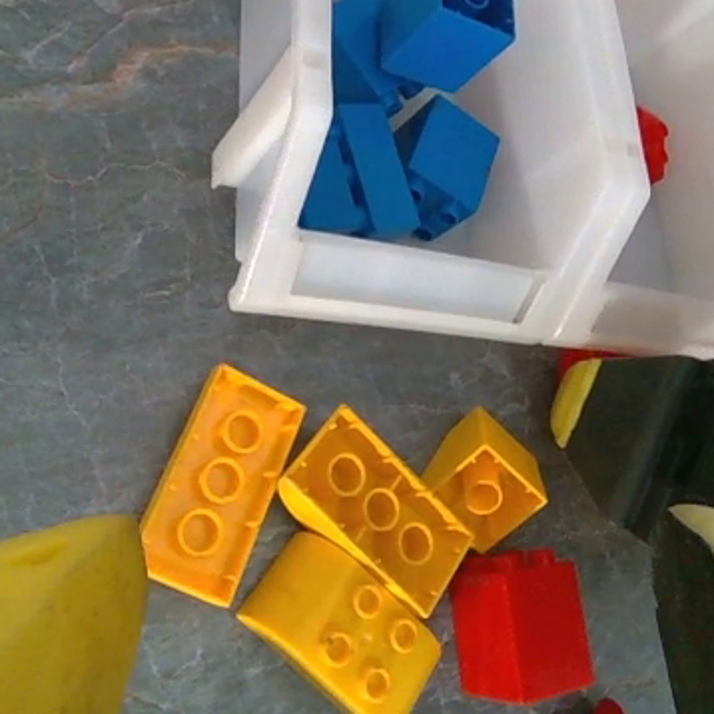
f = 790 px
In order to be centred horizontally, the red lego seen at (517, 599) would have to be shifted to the left.
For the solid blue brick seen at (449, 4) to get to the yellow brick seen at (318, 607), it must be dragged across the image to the left.
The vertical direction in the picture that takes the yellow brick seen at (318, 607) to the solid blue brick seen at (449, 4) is up.
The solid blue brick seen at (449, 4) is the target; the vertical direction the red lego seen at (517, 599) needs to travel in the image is up.
